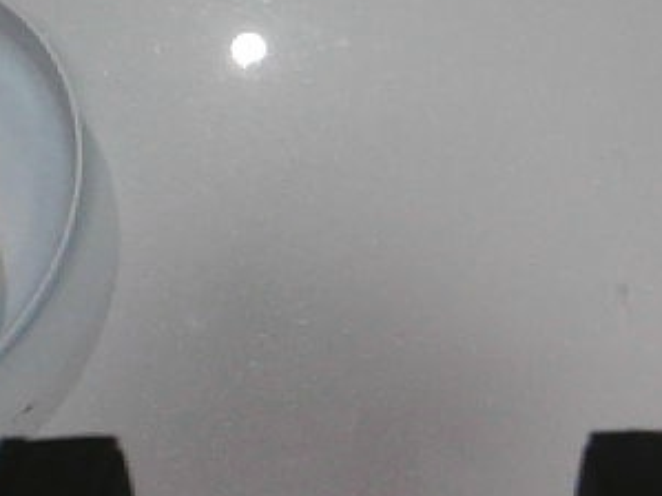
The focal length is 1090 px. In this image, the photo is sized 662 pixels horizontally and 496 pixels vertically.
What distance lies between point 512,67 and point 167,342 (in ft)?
0.512

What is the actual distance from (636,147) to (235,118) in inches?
5.58

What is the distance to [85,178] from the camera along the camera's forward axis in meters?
0.393

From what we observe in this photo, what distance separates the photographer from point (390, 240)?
0.373 metres

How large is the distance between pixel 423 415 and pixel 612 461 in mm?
249

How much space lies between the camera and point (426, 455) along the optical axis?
348 millimetres

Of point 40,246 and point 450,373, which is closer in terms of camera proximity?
point 450,373

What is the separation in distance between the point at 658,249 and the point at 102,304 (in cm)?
18.9

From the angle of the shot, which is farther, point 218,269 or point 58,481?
point 218,269

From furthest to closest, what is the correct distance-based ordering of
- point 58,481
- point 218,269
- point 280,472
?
point 218,269 → point 280,472 → point 58,481

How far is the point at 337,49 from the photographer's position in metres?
0.400

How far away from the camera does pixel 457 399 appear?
353 millimetres

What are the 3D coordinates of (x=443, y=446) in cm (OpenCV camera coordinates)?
(3.6, 6.3, 34.9)

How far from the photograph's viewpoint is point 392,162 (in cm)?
38.3

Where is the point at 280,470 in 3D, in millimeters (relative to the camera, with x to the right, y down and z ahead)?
(-16, 71, 351)

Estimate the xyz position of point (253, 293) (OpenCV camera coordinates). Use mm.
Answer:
(-26, 15, 372)

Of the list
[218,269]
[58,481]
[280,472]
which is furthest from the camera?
[218,269]

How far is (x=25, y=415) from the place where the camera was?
366 mm

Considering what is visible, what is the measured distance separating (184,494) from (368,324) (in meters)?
0.081

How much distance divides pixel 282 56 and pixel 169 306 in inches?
4.03

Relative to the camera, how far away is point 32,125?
0.402 metres

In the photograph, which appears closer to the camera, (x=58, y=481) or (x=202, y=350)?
(x=58, y=481)

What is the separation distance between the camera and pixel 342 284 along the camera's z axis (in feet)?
1.214
